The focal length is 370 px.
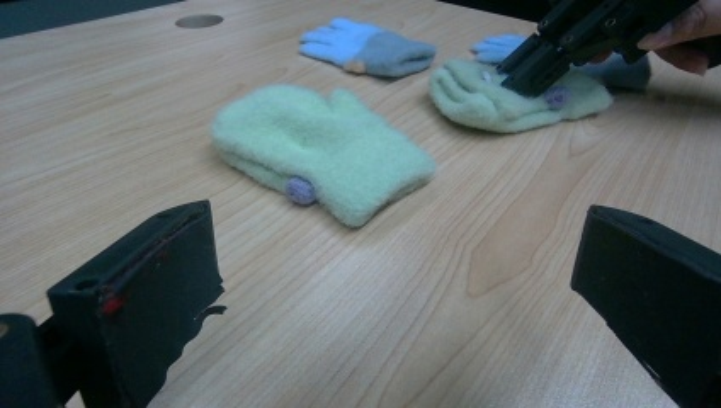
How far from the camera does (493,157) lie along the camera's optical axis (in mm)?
217

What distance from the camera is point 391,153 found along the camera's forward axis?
0.19 m

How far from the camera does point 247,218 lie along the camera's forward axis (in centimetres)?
17.5

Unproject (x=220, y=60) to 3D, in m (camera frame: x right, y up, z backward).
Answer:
(-0.121, 0.124, -0.317)

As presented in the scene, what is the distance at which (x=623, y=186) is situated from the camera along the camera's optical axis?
199 mm

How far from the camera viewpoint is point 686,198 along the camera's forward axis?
0.633 ft

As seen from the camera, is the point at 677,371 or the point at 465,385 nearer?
the point at 677,371

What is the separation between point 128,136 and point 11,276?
10.5 centimetres

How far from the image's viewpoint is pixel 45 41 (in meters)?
0.35

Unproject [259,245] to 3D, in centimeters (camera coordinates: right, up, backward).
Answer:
(-4.5, -1.8, -16.3)

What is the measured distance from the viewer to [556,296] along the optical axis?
0.15m

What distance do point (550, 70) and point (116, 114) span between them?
0.930 ft

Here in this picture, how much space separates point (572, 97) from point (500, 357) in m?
0.20

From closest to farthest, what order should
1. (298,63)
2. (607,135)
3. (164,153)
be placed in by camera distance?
(164,153)
(607,135)
(298,63)

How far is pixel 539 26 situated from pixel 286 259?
23.2cm

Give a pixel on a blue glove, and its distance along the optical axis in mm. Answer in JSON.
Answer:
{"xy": [366, 46], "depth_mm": 311}

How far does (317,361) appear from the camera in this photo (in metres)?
0.12

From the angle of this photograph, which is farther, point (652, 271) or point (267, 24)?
point (267, 24)
